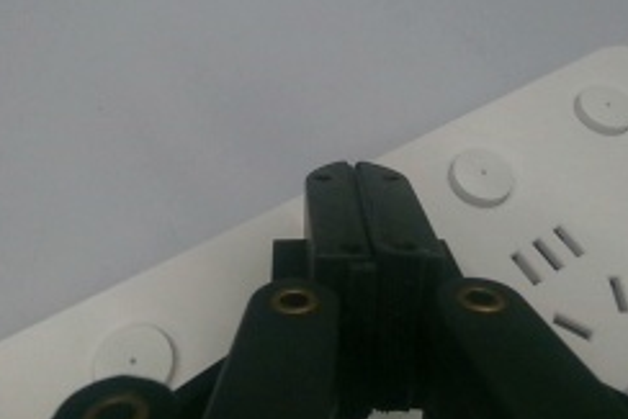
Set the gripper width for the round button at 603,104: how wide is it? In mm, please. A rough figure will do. 14 mm.
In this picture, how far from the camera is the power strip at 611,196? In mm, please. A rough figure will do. 131 mm.
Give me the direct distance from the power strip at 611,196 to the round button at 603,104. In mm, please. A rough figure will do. 28 mm.
